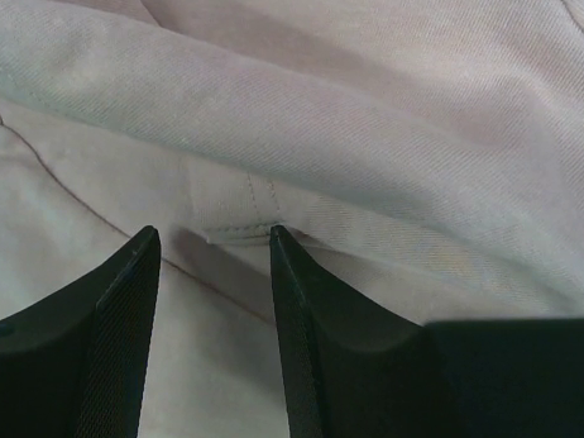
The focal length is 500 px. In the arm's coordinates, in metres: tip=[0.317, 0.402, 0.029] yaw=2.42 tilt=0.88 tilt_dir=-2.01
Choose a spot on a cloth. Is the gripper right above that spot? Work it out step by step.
Cloth: at (373, 58)
Where the gripper would land: (218, 235)
Gap right in the picture ~ 0.047 m
Gap up in the picture ~ 0.051 m
Picture right, in the arm's axes = (cos(yaw), sin(yaw)) = (cos(2.42), sin(2.42)) = (-0.751, 0.661)
Picture up, in the arm's axes = (-sin(yaw), cos(yaw)) = (-0.661, -0.751)
Move = gap right * picture right + gap up * picture up = 0.047 * (-0.751, 0.661) + 0.051 * (-0.661, -0.751) = (-0.069, -0.007) m
Goal = tip + move = (0.317, 0.402) + (-0.069, -0.007) = (0.248, 0.395) m
Length of the move = sqrt((-0.069)**2 + (-0.007)**2) = 0.069 m
Lined up (within 0.02 m)? 0.069 >= 0.02, so no
